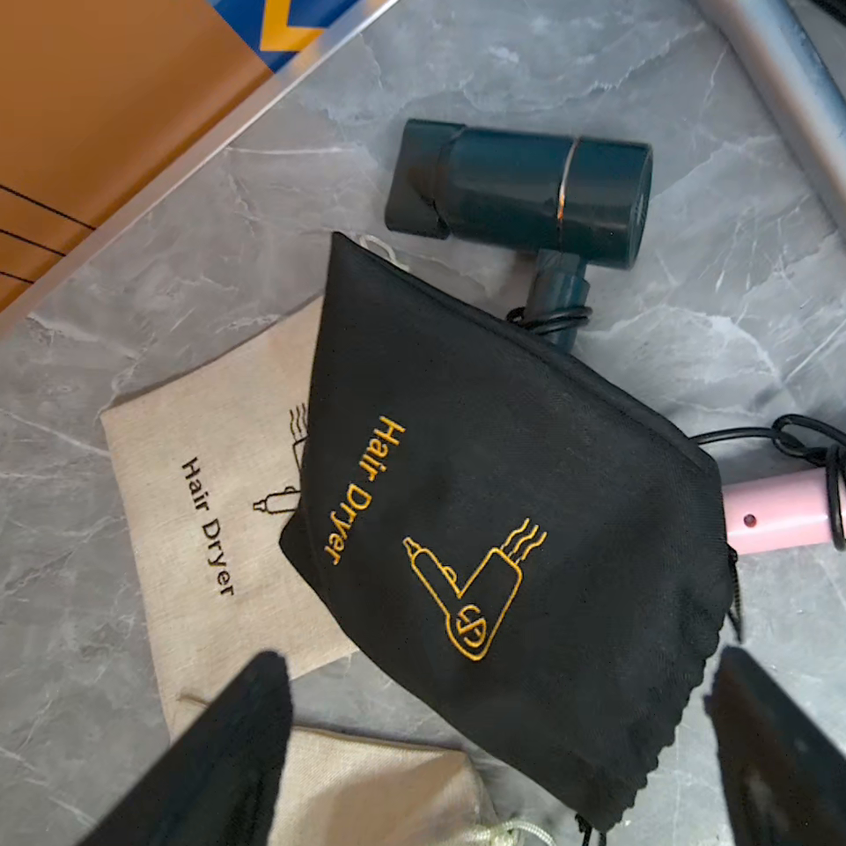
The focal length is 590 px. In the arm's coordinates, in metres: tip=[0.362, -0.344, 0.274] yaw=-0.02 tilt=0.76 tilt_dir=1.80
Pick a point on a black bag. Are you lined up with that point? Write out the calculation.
Black bag: pixel (501, 524)
Where the gripper would land if lowered straight down: (598, 572)
Error right in the image ≈ -0.045 m
Error up in the image ≈ 0.020 m
Image right, in the arm's axes = (cos(yaw), sin(yaw)) = (cos(-0.02), sin(-0.02)) = (1.000, -0.020)
Image up, in the arm's axes = (-sin(yaw), cos(yaw)) = (0.020, 1.000)
Move = error right * image right + error up * image up = -0.045 * (1.000, -0.020) + 0.020 * (0.020, 1.000) = (-0.045, 0.021) m
Target = tip + move = (0.362, -0.344) + (-0.045, 0.021) = (0.317, -0.323) m
Length of the move = sqrt((-0.045)^2 + 0.021^2) = 0.050 m
Lined up (within 0.02 m)? 0.050 >= 0.02, so no
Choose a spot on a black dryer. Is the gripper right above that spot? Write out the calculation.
Black dryer: pixel (526, 194)
Where the gripper would land if lowered straight down: (598, 572)
Error right in the image ≈ -0.031 m
Error up in the image ≈ 0.182 m
Image right, in the arm's axes = (cos(yaw), sin(yaw)) = (cos(-0.02), sin(-0.02)) = (1.000, -0.020)
Image up, in the arm's axes = (-sin(yaw), cos(yaw)) = (0.020, 1.000)
Move = error right * image right + error up * image up = -0.031 * (1.000, -0.020) + 0.182 * (0.020, 1.000) = (-0.027, 0.183) m
Target = tip + move = (0.362, -0.344) + (-0.027, 0.183) = (0.335, -0.161) m
Length of the move = sqrt((-0.027)^2 + 0.183^2) = 0.185 m
Lined up (within 0.02 m)? 0.185 >= 0.02, so no
